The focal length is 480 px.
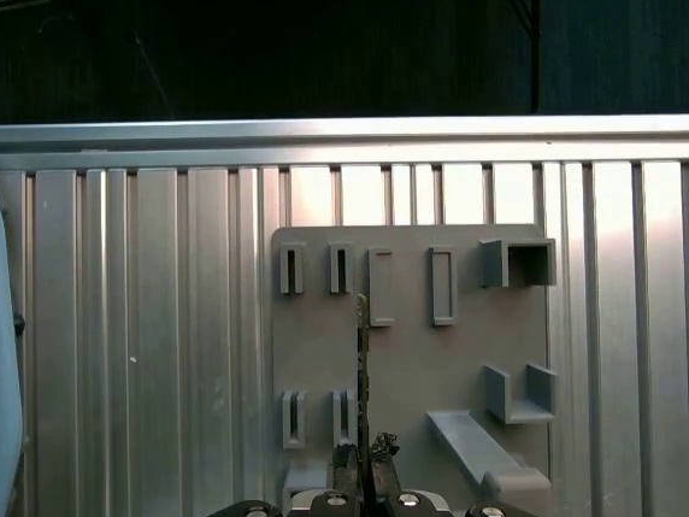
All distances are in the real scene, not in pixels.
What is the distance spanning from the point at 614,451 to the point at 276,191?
0.330m

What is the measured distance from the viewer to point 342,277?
350 mm

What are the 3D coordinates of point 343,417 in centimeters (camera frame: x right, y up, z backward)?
(-0.1, -11.6, -34.6)

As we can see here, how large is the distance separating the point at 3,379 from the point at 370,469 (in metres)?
0.305

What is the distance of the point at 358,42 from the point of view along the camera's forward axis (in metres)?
1.188

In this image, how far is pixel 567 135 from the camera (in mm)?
378

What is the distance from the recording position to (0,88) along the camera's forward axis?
1.141 m

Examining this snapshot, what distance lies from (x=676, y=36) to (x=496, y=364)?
4.295ft

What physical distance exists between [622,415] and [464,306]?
0.151m

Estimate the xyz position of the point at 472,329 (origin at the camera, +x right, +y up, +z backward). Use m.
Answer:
(0.097, -0.054, -0.364)

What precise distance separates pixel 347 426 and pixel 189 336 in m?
0.136

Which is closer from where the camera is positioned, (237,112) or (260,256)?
(260,256)

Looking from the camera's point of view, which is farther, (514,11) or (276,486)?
(514,11)

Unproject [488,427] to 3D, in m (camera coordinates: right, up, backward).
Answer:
(0.109, -0.128, -0.362)

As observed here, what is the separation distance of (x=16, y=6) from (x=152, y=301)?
1019 mm

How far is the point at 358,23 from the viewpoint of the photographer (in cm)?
119.2

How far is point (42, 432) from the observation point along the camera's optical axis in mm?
354

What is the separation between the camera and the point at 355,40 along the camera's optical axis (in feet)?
3.899

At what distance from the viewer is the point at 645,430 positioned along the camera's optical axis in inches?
14.63

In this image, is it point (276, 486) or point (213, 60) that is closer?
point (276, 486)

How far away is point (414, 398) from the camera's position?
0.361m
